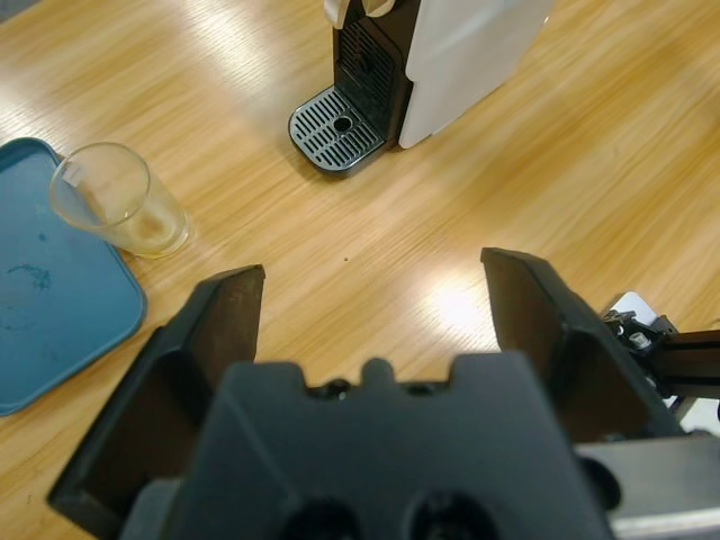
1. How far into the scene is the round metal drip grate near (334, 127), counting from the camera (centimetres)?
34.1
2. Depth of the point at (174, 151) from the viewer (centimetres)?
34.6
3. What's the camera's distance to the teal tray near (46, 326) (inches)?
11.8
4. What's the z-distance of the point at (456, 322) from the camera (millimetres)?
337
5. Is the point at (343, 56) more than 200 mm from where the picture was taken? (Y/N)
Y
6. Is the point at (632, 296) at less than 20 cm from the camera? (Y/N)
N
